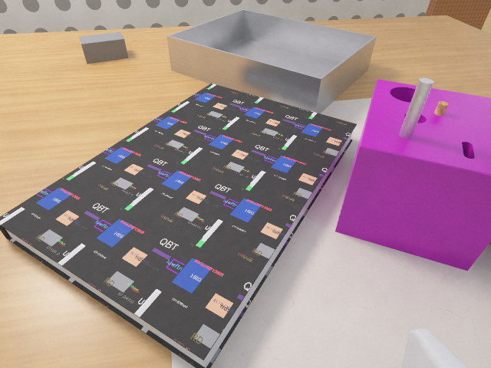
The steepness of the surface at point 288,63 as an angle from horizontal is 0°.
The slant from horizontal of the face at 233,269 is 0°.
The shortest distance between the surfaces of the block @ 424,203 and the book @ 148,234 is 0.009 m.
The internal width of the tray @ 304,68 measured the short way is 0.143 m.
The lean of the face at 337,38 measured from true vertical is 0°.
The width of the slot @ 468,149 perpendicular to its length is 0.005 m.
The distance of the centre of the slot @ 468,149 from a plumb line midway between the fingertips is 0.163 m.
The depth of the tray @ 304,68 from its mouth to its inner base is 0.038 m.
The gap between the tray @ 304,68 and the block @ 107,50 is 0.073 m.
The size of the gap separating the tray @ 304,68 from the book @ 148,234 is 0.018 m.
